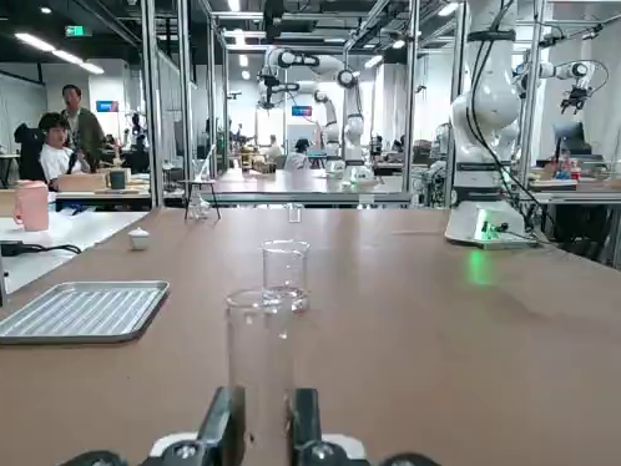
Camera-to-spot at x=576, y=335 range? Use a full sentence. Seen from the camera, the spot at x=576, y=335 lies at a depth of 0.660 meters.
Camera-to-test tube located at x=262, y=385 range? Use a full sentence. In this image, the depth of the test tube located at x=262, y=385 is roughly 0.128 meters.
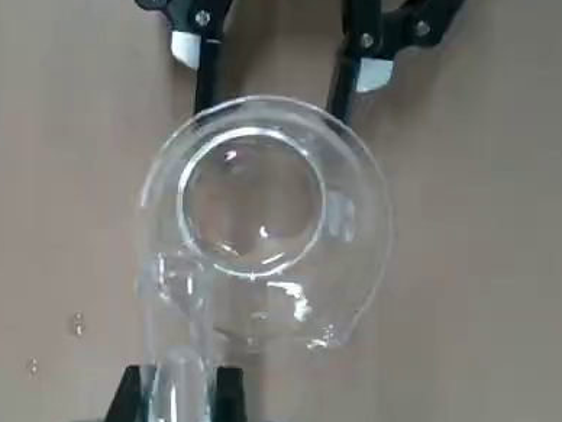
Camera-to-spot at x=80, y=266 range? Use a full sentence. Seen from the camera, the spot at x=80, y=266 lies at a depth of 0.262 meters.
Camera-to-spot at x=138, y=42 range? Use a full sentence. In this image, the depth of the spot at x=138, y=42 is roughly 0.256 meters.
